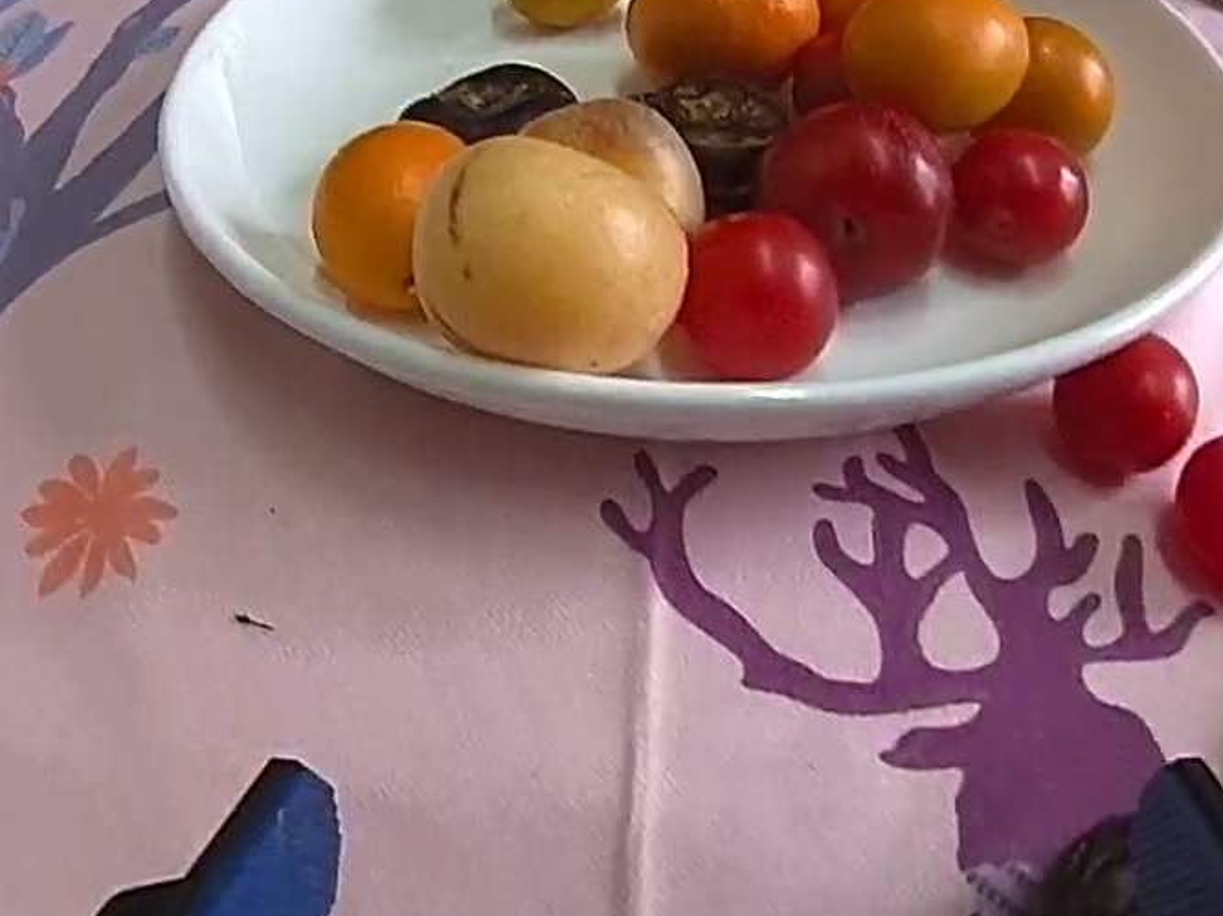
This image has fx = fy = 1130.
1. How much is the width of the pale yellow fruit at [549, 259]? (Unit: centimeters) Just the number.
4.1
2. What distance is the white plate at [366, 19] from the camera at? (Unit: centimeters) Just the number.
28.1
3. What is the true 3D distance from the white plate at [366, 19] to the pale yellow fruit at [549, 259]? (Unit: centimeters) Just the number.
17.1
